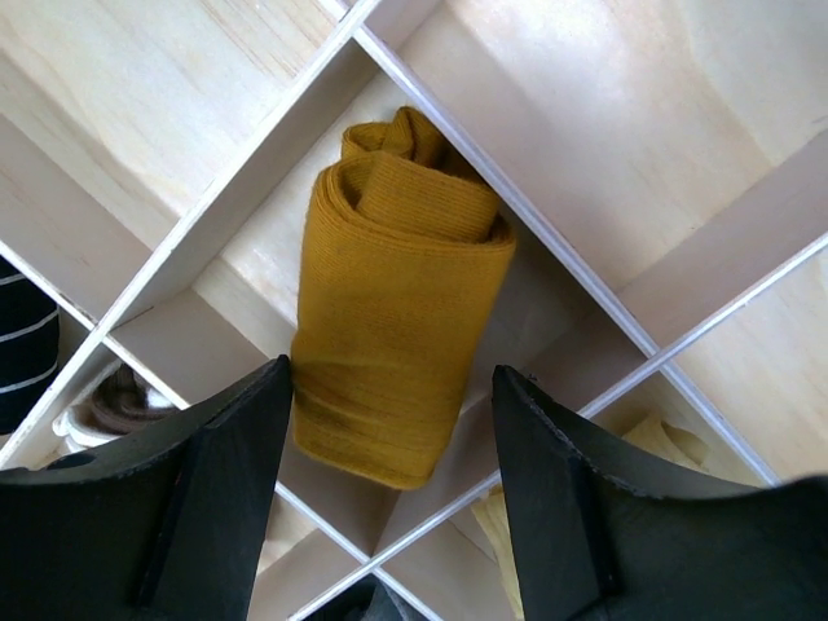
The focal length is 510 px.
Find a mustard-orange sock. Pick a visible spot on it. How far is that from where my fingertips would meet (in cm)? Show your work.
Where the fingertips would meet: pixel (391, 374), depth ≈ 14.9 cm
Mustard-orange sock: pixel (395, 298), depth ≈ 12.3 cm
Ahead = object depth - fingertip depth = 12.3 - 14.9 = -2.6 cm
Right of the fingertips ≈ 0.2 cm
Down from the fingertips ≈ -2.1 cm
Straight-line distance = sqrt(ahead^2 + right^2 + down^2) = sqrt((-2.6)^2 + 0.2^2 + (-2.1)^2) = 3.3 cm
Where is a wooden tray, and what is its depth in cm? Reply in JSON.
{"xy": [194, 104], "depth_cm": 16.1}
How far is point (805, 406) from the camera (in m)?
0.170
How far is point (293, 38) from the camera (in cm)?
15.0
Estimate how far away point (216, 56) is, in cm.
15.5
